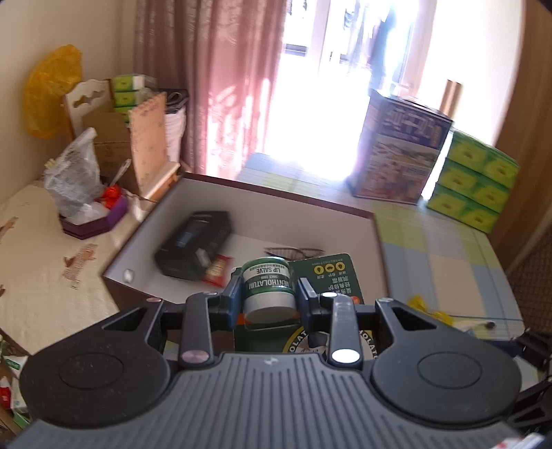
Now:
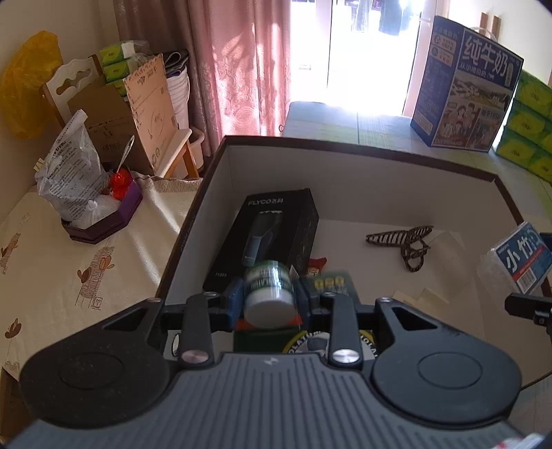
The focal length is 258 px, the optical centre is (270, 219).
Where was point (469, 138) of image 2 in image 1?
[394, 191]
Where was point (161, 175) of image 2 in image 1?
[146, 197]
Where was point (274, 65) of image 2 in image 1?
[259, 117]
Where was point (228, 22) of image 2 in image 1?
[226, 72]
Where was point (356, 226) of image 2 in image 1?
[262, 243]
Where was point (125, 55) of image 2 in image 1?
[134, 87]
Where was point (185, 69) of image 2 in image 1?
[182, 109]
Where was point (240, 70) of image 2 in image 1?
[230, 117]
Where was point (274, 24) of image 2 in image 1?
[266, 80]
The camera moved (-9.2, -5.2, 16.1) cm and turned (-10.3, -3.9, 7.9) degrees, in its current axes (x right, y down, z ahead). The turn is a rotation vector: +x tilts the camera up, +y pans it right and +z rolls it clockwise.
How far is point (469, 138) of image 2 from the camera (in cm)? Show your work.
Same point in image 1: (394, 191)
Lens distortion: too large to triangulate
Estimated depth ≈ 43.6 cm
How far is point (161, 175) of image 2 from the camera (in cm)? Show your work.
Same point in image 1: (146, 197)
Lens distortion: too large to triangulate
Estimated depth ≈ 92.6 cm
